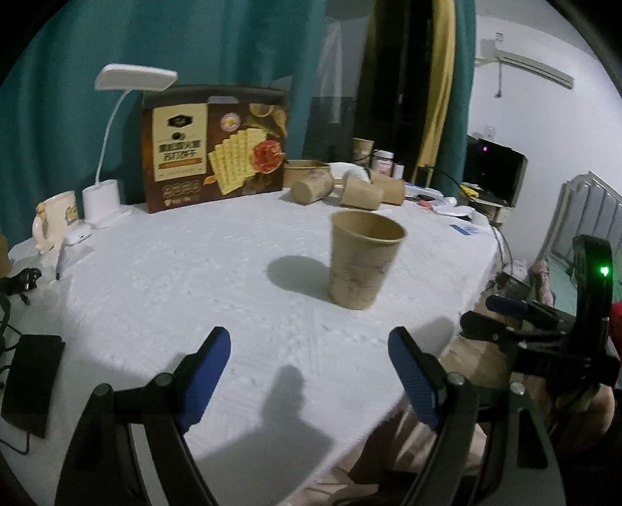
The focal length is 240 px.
Would you say the spot at (417, 86) or the spot at (144, 91) is farther from the camera?
Answer: The spot at (417, 86)
So how far is the spot at (173, 80) from the spot at (269, 399) in mm?
Answer: 476 mm
How far away from the viewer does the spot at (173, 123) sit in mm?
Answer: 340 mm
